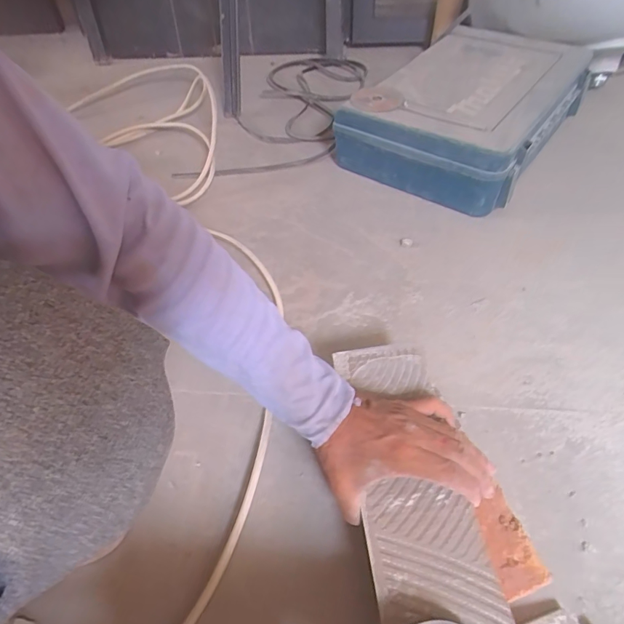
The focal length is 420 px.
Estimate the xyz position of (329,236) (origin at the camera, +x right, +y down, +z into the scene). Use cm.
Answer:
(2.7, -12.2, 68.1)

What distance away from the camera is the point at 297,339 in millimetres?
372

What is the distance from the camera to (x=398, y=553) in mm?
345

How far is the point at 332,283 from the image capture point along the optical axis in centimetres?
61.9

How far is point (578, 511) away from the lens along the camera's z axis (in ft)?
1.336

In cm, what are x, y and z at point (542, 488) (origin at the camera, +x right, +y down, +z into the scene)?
(23.0, 17.6, 42.5)

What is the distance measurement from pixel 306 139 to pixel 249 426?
598mm

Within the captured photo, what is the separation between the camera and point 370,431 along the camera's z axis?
14.43 inches

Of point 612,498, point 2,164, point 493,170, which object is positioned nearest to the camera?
point 2,164

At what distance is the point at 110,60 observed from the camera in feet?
3.674

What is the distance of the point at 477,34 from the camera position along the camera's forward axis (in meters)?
0.909

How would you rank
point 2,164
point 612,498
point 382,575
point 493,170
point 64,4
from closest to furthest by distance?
point 2,164
point 382,575
point 612,498
point 493,170
point 64,4

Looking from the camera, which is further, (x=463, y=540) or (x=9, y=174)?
(x=463, y=540)

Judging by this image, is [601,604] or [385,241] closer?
[601,604]

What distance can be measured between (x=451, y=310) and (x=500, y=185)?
227mm

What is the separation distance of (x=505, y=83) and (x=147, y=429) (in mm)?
837

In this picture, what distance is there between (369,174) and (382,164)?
0.034 metres

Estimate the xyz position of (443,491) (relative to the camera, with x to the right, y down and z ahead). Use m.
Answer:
(0.114, 0.156, 0.371)

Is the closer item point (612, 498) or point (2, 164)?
point (2, 164)

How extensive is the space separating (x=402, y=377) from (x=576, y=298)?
309 mm

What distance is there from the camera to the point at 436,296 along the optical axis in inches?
23.48

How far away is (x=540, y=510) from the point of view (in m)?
0.413

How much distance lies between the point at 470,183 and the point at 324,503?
51.1 centimetres
